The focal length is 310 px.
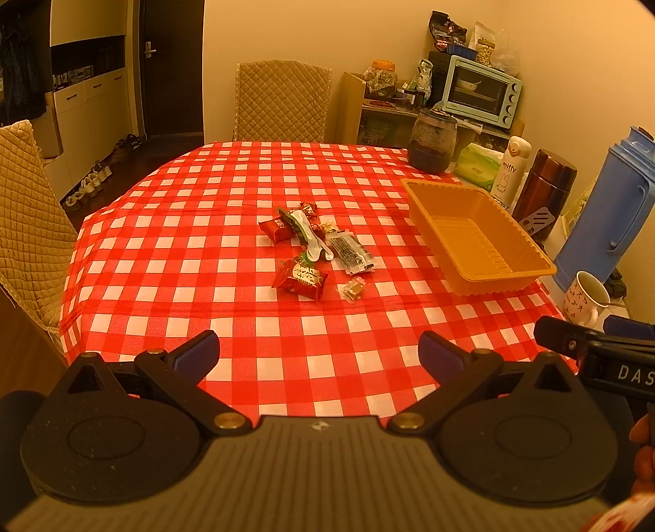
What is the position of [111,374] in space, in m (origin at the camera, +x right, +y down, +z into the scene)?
(-0.060, 0.033, 0.069)

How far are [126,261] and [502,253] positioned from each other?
652 mm

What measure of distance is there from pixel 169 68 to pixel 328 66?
2134 millimetres

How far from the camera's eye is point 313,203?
22.37 inches

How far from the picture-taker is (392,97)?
126.4 centimetres

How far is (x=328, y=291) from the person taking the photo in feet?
1.32

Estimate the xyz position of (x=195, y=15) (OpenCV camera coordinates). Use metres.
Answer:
(-1.192, -2.348, 2.072)

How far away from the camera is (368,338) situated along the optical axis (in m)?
0.35

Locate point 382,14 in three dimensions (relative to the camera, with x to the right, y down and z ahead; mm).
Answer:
(326, -1245, 1166)

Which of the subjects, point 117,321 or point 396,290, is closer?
point 117,321

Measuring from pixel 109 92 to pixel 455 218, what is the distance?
2.98 m

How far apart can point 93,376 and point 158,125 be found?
3.52 m

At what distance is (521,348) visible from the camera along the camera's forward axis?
1.143 ft

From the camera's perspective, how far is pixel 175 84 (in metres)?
2.51

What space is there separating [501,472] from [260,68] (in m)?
1.43

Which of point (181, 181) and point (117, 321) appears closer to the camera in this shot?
point (117, 321)

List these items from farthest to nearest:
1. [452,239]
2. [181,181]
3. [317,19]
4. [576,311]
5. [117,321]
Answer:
[317,19] → [181,181] → [452,239] → [576,311] → [117,321]

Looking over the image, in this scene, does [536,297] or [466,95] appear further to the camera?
[466,95]

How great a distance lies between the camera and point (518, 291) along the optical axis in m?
0.44

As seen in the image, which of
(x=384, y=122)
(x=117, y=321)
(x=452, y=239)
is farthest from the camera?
(x=384, y=122)

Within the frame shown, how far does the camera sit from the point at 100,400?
0.184 feet

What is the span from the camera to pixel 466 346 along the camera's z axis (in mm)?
351

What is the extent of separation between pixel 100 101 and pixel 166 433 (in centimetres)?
299.4
